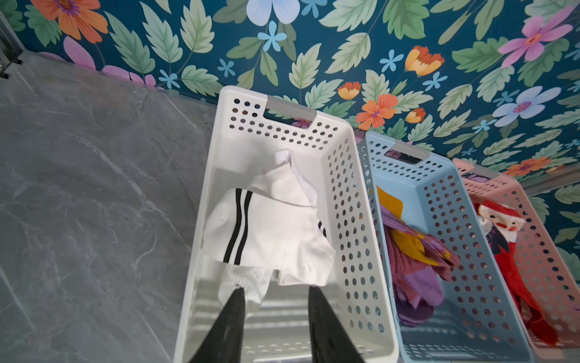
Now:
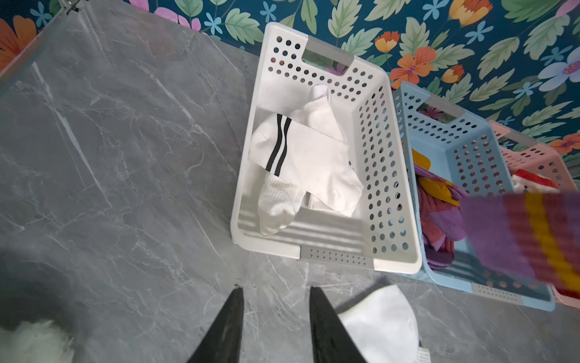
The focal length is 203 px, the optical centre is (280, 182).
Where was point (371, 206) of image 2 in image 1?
[345, 270]
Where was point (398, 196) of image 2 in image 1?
[370, 266]
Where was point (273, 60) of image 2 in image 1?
[233, 119]
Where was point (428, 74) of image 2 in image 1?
[392, 116]
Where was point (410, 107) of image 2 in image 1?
[378, 153]
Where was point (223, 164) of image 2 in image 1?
[180, 245]
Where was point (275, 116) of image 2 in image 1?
[234, 193]
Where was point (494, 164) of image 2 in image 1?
[461, 205]
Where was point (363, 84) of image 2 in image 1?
[329, 135]
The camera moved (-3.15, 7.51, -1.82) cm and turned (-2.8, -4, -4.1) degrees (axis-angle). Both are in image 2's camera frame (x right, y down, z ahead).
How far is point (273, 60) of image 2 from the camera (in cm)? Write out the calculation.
In image 1: (233, 119)
Lens distortion: small, but non-square pixels can throw off triangulation
Depth by eye ≈ 32.9 cm
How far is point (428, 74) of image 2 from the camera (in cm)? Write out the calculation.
In image 1: (392, 116)
Lens distortion: small, but non-square pixels can throw off triangulation
Depth by eye ≈ 40.2 cm
